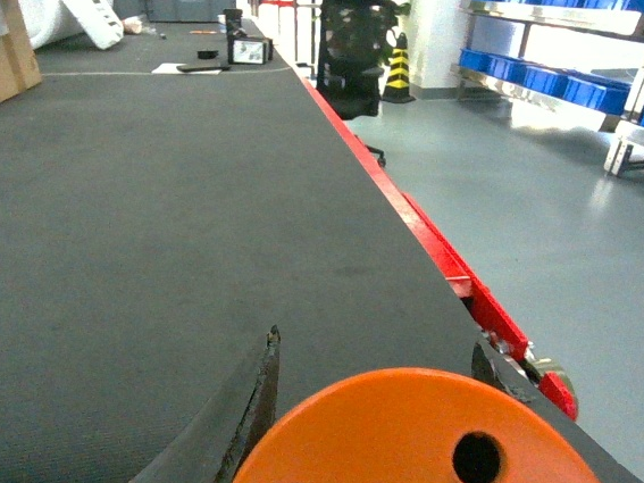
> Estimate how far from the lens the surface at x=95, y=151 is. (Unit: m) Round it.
0.85 m
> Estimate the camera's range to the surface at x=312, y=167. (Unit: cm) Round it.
80 cm
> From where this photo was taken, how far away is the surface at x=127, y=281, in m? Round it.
0.49 m
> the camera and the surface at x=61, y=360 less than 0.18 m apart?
No
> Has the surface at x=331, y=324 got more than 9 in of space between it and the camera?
Yes
